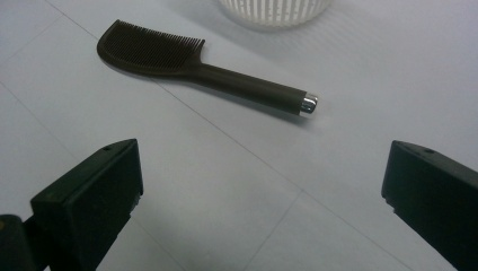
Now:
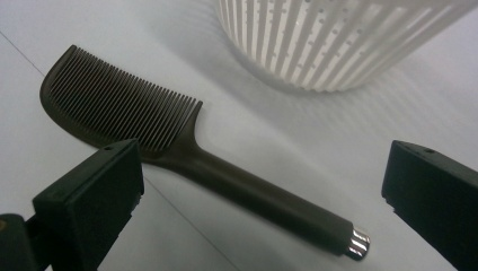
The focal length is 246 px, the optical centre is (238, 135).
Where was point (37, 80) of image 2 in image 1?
[94, 42]
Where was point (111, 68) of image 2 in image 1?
[143, 29]
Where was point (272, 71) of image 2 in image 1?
[249, 13]
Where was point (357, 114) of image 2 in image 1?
[311, 40]
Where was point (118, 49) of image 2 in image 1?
[148, 19]
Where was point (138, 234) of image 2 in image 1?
[163, 124]
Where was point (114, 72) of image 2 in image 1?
[145, 31]
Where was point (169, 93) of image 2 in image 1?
[182, 38]
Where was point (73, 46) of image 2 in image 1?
[118, 20]
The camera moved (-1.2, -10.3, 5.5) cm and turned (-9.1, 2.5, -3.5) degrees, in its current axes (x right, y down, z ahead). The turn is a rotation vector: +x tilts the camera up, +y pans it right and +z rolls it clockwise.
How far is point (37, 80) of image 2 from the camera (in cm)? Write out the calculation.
In image 1: (94, 42)
Lens distortion: small
With the camera's turn undone = (94, 42) rotated by (9.1, -2.5, 3.5) degrees = (74, -20)
Disparity in y = -20 − 80 = -100 px
Pixels from centre = -20 − 135 = -155 px
Depth = (focal length × move down − pixels from centre × move ahead) ÷ disparity = (246 × (-10.3) − (-155) × 5.5) ÷ (-100) = (-2533.8 − (-852.5)) ÷ (-100) = -1681.3 ÷ (-100) = 16.8 cm
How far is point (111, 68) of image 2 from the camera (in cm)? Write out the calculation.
In image 1: (143, 29)
Lens distortion: small
With the camera's turn undone = (143, 29) rotated by (9.1, -2.5, 3.5) degrees = (130, -31)
Disparity in y = -31 − 68 = -99 px
Pixels from centre = -31 − 135 = -166 px
Depth = (focal length × move down − pixels from centre × move ahead) ÷ disparity = (246 × (-10.3) − (-166) × 5.5) ÷ (-99) = (-2533.8 − (-913)) ÷ (-99) = -1620.8 ÷ (-99) = 16.4 cm
